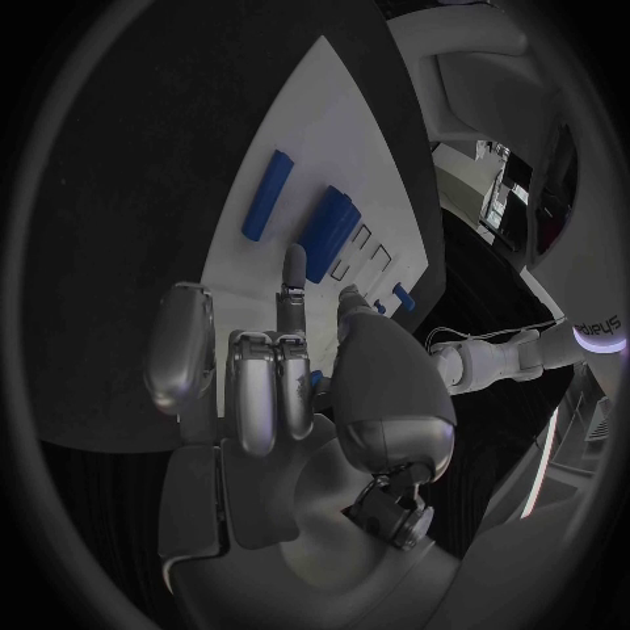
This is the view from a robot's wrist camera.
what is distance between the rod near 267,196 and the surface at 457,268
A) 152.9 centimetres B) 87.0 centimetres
A
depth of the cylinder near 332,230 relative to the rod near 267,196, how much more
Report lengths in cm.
2.3 centimetres
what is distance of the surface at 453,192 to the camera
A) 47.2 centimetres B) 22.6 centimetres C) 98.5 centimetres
C
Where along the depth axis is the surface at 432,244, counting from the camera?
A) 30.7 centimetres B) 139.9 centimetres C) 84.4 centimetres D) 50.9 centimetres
A
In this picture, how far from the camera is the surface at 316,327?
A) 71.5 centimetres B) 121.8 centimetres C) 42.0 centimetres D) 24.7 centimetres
D
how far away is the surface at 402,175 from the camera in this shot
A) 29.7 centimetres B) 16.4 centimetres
B
